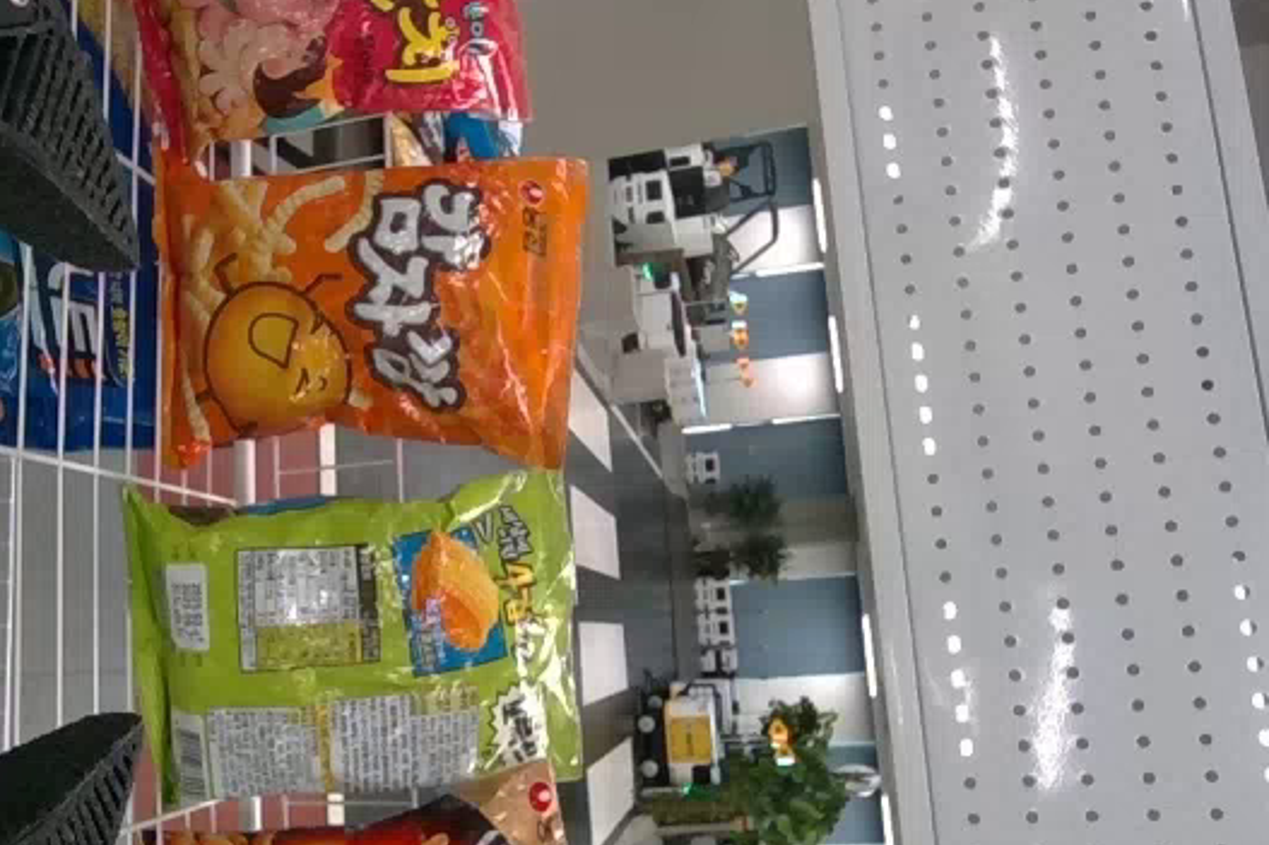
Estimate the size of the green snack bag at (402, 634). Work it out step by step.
Physical size ≈ 21.1 cm
Edge pixels: (133, 646), (568, 627)
Size in the image = sqrt((568 - 133)^2 + (646 - 627)^2) = 435 px
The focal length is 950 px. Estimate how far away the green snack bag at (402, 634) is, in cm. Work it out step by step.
Distance from the camera = focal length * physical size / size in the image = 950 * 21.1 / 435 = 46.1 cm
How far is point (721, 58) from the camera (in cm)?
212.1
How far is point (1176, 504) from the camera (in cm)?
43.3
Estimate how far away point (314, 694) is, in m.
0.444
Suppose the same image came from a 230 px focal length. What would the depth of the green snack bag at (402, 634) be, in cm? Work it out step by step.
Distance from the camera = focal length * physical size / size in the image = 230 * 21.1 / 435 = 11.2 cm
